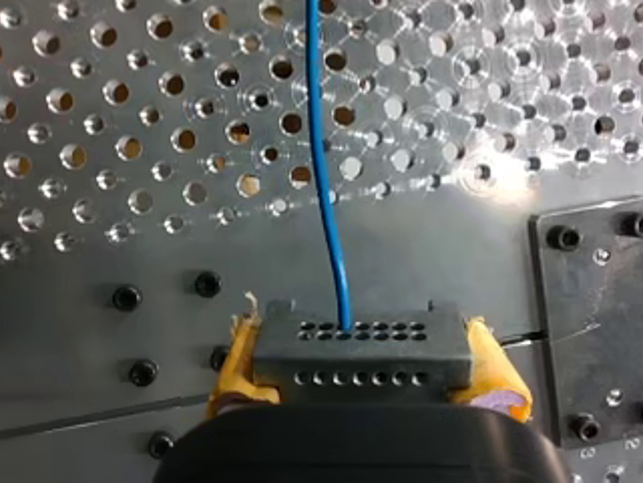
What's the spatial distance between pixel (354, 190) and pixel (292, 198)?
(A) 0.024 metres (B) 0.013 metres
A
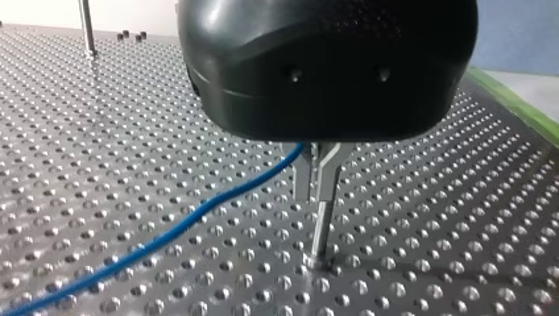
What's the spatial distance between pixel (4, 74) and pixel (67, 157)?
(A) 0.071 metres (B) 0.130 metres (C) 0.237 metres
C
